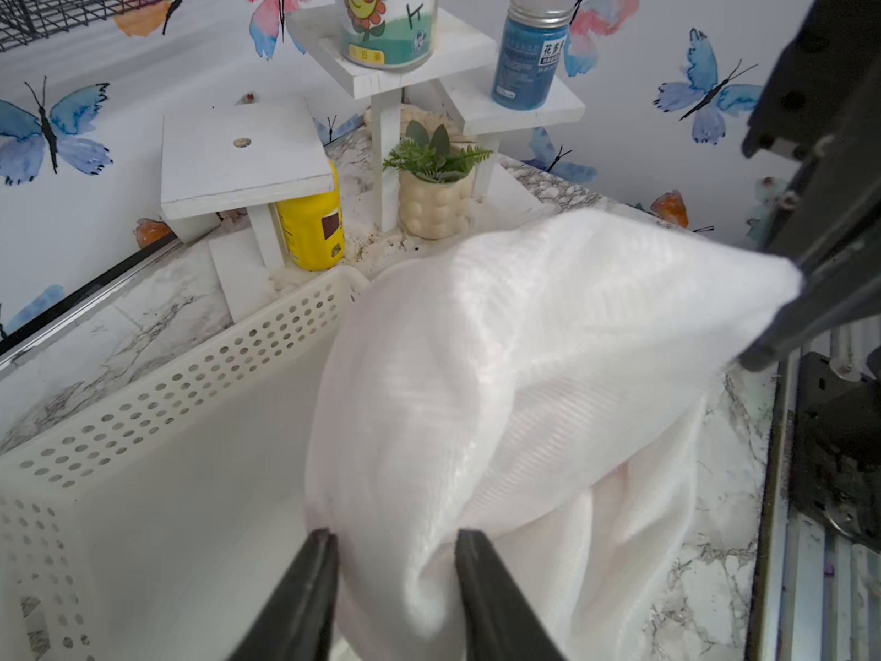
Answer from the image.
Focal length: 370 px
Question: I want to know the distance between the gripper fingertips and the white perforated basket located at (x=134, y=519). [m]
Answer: around 0.336 m

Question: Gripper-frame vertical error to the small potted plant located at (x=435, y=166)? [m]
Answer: up by 0.058 m

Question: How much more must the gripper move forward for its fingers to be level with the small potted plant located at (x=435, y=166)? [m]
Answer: around 0.415 m

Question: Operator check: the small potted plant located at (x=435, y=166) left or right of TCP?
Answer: right

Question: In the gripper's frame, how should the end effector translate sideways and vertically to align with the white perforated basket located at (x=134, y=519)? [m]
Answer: left by 0.227 m; down by 0.190 m

